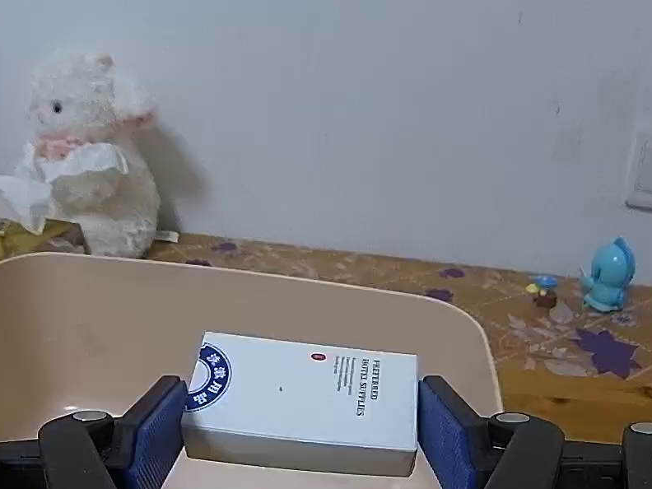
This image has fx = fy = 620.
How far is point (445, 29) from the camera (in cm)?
54.1
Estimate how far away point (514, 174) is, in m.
0.579
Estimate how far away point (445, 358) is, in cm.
30.5
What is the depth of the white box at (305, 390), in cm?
13.7
